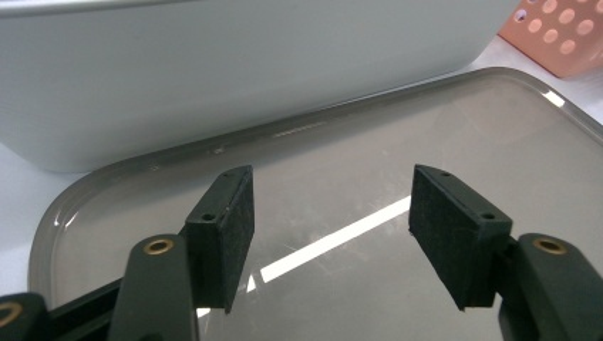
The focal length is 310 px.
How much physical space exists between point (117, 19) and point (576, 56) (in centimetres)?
29.6

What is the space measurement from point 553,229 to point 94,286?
0.209m

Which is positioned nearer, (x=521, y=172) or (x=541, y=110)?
(x=521, y=172)

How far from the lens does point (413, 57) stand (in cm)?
18.1

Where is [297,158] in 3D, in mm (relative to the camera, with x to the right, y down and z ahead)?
(-2, -6, 159)

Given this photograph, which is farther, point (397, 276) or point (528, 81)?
point (528, 81)

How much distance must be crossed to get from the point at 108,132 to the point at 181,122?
0.092ft

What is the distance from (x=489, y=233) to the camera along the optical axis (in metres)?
0.060

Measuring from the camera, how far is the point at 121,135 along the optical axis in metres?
0.127

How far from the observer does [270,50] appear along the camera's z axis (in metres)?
0.127

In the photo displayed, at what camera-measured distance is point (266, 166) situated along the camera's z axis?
0.502 ft

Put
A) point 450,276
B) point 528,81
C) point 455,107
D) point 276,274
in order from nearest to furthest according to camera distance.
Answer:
point 450,276 < point 276,274 < point 455,107 < point 528,81

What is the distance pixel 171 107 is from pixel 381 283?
113mm

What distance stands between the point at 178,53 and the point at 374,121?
4.53 inches

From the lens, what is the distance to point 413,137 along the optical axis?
0.592 ft

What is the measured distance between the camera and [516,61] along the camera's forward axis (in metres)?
0.251

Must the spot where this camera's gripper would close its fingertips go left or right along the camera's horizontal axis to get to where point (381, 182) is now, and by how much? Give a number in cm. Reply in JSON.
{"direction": "right", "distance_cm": 3.1}

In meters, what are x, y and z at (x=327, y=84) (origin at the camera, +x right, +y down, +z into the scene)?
(0.014, -0.046, 0.163)

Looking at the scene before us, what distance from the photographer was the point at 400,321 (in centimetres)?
11.9

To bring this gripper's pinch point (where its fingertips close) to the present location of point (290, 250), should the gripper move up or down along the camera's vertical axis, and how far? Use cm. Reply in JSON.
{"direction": "down", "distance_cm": 2.6}

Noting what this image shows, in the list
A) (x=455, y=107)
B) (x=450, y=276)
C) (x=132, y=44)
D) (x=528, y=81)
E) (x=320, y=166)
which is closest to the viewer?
(x=450, y=276)

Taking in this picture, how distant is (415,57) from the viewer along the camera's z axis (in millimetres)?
183

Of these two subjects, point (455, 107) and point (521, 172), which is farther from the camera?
point (455, 107)

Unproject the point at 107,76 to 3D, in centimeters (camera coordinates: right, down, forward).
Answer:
(-6.6, -3.2, 10.3)

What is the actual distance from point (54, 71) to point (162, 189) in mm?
60

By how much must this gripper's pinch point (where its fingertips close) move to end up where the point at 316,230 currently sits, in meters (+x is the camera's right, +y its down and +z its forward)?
(-0.003, 0.019, 0.023)

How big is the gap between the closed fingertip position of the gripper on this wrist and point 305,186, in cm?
3.7
